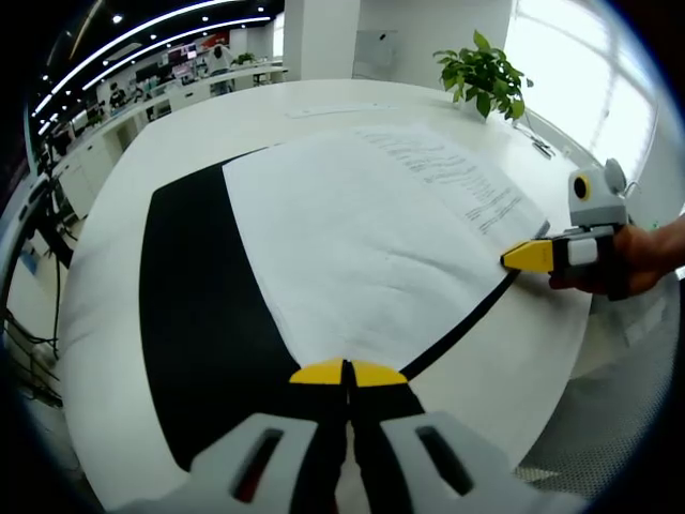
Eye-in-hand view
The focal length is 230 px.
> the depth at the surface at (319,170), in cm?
23.9 cm
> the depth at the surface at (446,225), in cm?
19.4 cm
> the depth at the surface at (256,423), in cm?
5.0 cm
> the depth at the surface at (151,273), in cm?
14.4 cm
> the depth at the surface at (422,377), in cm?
11.9 cm
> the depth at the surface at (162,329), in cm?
11.8 cm
